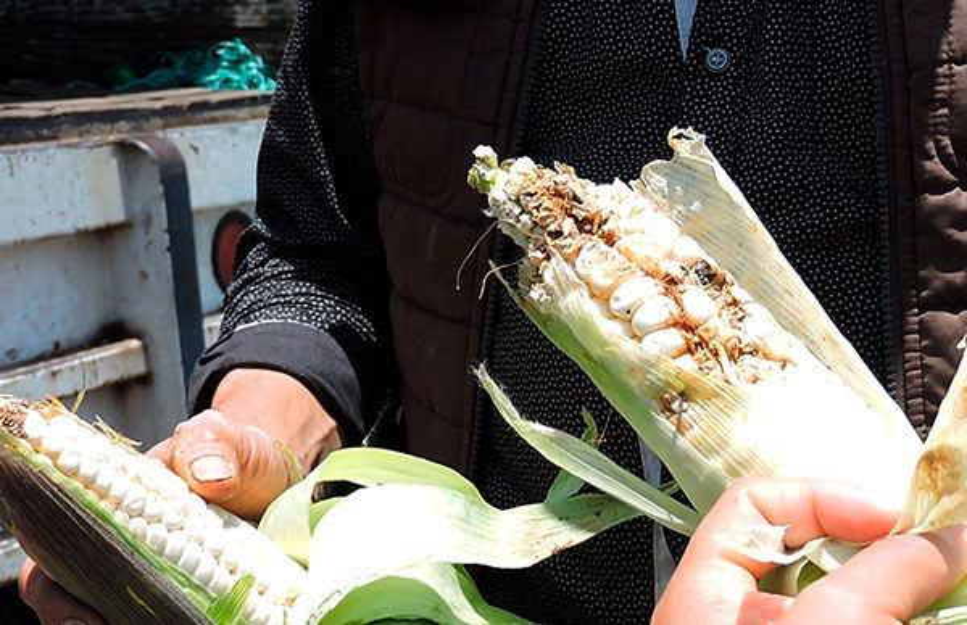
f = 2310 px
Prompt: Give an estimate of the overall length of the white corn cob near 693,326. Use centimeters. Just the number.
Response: 20.1

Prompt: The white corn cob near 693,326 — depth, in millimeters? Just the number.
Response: 838

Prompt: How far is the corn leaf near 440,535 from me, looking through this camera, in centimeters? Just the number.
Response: 88.1

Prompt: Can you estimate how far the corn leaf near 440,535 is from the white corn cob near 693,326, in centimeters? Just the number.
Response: 13.0

